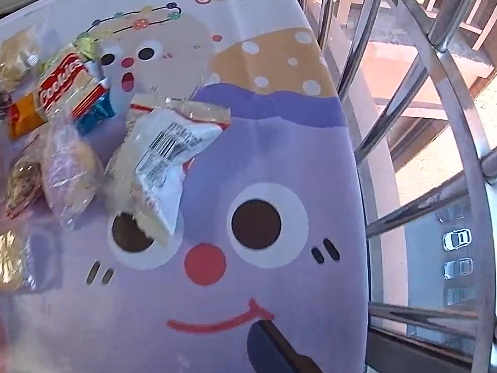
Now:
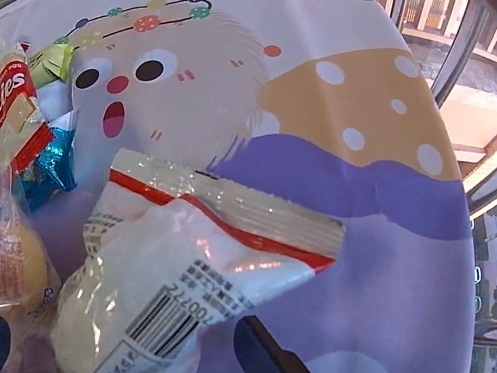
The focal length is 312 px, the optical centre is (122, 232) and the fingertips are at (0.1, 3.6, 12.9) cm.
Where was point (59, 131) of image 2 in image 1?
[104, 88]
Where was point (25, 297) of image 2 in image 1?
[87, 171]
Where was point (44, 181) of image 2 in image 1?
[94, 114]
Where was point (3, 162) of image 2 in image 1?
[69, 107]
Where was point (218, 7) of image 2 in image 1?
[185, 11]
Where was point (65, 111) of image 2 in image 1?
[101, 78]
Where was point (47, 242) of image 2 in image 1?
[95, 149]
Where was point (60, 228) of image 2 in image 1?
[101, 141]
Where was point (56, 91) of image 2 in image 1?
[91, 67]
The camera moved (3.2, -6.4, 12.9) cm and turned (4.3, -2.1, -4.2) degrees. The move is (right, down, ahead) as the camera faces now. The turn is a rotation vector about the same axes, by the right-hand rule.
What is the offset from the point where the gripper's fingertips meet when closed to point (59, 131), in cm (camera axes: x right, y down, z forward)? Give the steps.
Same point in image 1: (104, 88)
Lens distortion: significant, but it mostly cancels in the depth
Without the rotation = (104, 88) rotated by (-4.3, 2.1, 4.2) degrees = (125, 115)
Parallax in x = 125 − 59 = 66 px
Pixels from centre = 125 − 122 = 3 px
Depth = (focal length × move right − pixels from centre × move ahead) ÷ parallax = (312 × 3.2 − 3 × 12.9) ÷ 66 = (998.4 − 38.7) ÷ 66 = 959.7 ÷ 66 = 14.5 cm
Right of the camera ≈ -3.1 cm
Down from the camera ≈ -5.0 cm
Offset = (right, down, depth) − fingertips = (-3.1, -5.0, 14.5) − (0.1, 3.6, 12.9) = (-3.2, -8.6, 1.6) cm
Between the fingers? no
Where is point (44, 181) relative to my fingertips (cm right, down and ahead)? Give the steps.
Same point in image 1: (94, 114)
Lens distortion: small
Without the rotation = (94, 114) rotated by (-4.3, 2.1, 4.2) degrees = (114, 139)
Parallax in x = 114 − 44 = 70 px
Pixels from centre = 114 − 122 = -8 px
Depth = (focal length × move right − pixels from centre × move ahead) ÷ parallax = (312 × 3.2 − (-8) × 12.9) ÷ 70 = (998.4 − (-103.2)) ÷ 70 = 1101.6 ÷ 70 = 15.7 cm
Right of the camera ≈ -4.0 cm
Down from the camera ≈ -2.7 cm
Offset = (right, down, depth) − fingertips = (-4.0, -2.7, 15.7) − (0.1, 3.6, 12.9) = (-4.1, -6.3, 2.8) cm
Between the fingers? no
